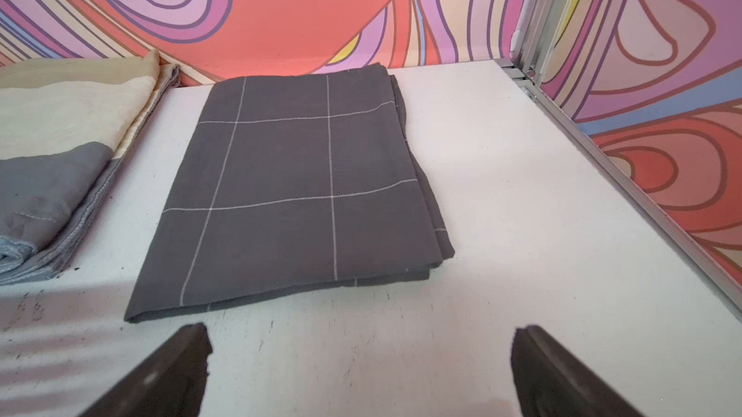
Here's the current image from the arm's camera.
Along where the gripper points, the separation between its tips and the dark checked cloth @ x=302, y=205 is 13.0 cm.
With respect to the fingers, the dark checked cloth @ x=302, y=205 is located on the left.
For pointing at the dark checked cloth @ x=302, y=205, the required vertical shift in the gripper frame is down.
